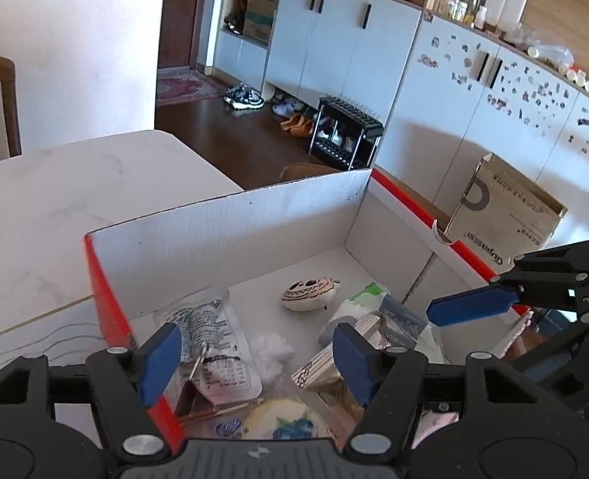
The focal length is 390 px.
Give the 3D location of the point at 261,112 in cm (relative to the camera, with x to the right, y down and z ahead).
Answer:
(-22.0, -87.6, 256.6)

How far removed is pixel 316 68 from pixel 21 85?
1.724m

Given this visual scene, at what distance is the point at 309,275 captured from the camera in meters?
0.403

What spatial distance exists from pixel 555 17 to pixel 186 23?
2.615 metres

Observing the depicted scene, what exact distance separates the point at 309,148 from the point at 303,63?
56.9 cm

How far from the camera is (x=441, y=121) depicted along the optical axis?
1.751m

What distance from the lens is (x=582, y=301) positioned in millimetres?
146

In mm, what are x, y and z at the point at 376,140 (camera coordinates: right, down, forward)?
(447, -529, 2015)

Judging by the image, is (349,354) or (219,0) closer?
(349,354)

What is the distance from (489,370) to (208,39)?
10.441ft

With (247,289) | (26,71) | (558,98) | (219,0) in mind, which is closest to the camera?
(247,289)

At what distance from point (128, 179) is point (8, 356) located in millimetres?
276

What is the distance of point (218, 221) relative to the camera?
30.3cm

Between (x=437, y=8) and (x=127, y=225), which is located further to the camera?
(x=437, y=8)

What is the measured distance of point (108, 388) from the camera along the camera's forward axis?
0.076 m

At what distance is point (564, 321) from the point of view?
4.893 ft

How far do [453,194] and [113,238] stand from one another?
1.845m

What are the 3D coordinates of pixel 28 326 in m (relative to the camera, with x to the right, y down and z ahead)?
(-0.231, 0.078, 0.275)

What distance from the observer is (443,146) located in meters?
1.786

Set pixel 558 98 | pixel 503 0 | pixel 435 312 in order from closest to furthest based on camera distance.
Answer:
pixel 435 312
pixel 558 98
pixel 503 0

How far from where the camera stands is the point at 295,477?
5.2 centimetres

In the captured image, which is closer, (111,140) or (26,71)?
(111,140)

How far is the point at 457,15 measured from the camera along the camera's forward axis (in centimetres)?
155.8
